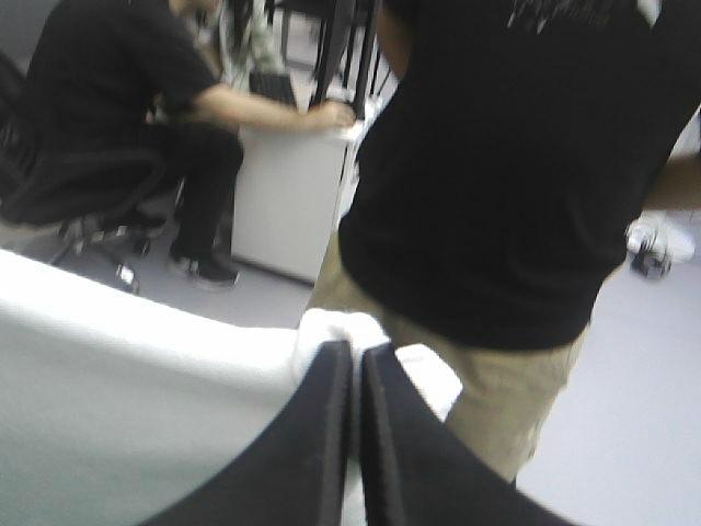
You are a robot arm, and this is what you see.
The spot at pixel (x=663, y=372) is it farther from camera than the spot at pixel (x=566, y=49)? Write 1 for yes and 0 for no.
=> 1
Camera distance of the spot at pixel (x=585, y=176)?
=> About 2 ft.
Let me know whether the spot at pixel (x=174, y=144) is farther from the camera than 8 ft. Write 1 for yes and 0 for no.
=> 0
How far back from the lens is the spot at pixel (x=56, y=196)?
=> About 5 ft.
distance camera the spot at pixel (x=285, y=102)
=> About 6 ft.
